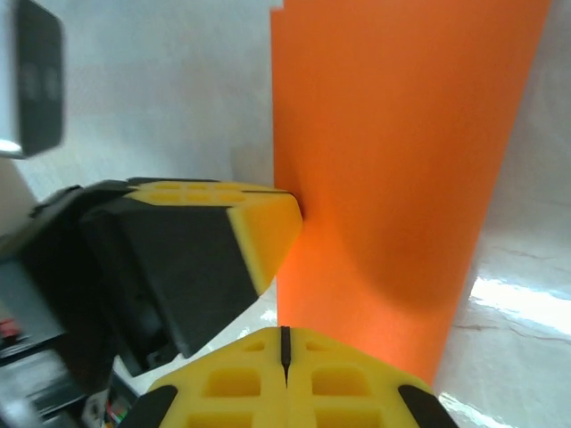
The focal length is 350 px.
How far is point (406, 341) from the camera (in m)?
0.14
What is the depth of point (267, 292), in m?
0.19
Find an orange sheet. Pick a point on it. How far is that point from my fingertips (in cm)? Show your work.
Where the fingertips would meet: pixel (286, 347), depth ~ 9.3 cm
Orange sheet: pixel (397, 94), depth ~ 11.0 cm
Forward = object depth - fingertip depth = 11.0 - 9.3 = 1.7 cm
Right of the fingertips ~ 3.5 cm
Down from the fingertips ~ -7.3 cm
Total distance = sqrt(forward**2 + right**2 + down**2) = sqrt(1.7**2 + 3.5**2 + (-7.3)**2) = 8.3 cm
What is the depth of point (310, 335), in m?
0.08
